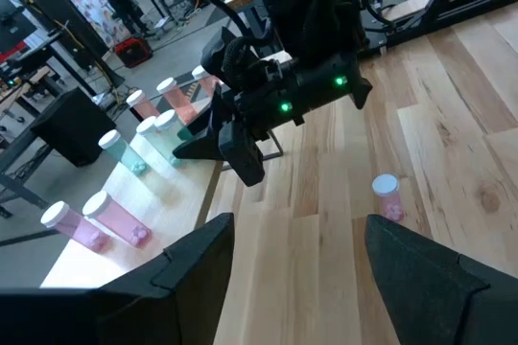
[request] Say the gripper slides left. Does it end up farther from the white cap seen at 385,185? Write 1 for yes and 0 for no.
[reply] 1
[request] Left or right: which lateral move takes the gripper away from the pink bottle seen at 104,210?
[reply] right
